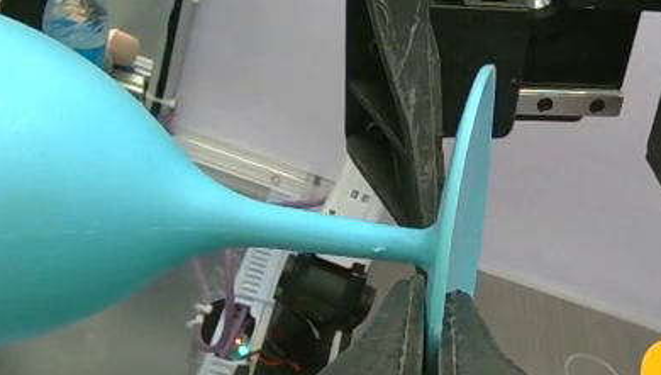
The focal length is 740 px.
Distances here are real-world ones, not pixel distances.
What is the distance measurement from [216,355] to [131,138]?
0.618 metres

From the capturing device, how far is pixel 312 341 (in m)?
0.728

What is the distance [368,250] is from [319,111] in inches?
32.84

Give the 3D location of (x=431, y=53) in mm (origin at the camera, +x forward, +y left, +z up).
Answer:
(205, -29, 37)

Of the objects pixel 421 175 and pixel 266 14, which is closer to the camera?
pixel 421 175

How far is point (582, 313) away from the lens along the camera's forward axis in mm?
973

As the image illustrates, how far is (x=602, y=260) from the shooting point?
1.030 m

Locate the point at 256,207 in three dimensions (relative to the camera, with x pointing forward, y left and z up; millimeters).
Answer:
(154, 14, -4)

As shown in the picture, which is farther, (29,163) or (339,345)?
(339,345)

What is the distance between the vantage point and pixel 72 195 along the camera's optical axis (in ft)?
0.470

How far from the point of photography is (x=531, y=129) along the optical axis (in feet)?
3.073

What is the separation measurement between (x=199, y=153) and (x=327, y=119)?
6.74 inches

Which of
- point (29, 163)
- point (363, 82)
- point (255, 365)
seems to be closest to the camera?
point (29, 163)

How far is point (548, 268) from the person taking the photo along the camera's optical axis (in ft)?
3.457

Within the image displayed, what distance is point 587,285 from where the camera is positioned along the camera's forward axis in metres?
1.060

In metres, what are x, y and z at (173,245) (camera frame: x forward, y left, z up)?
(0.152, 0.030, -0.012)

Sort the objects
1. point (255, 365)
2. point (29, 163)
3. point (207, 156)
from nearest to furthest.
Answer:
point (29, 163) < point (255, 365) < point (207, 156)

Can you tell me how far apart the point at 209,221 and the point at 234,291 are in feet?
2.211

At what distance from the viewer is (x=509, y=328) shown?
938 millimetres

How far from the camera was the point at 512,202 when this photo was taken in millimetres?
1003

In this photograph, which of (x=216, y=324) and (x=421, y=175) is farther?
(x=216, y=324)
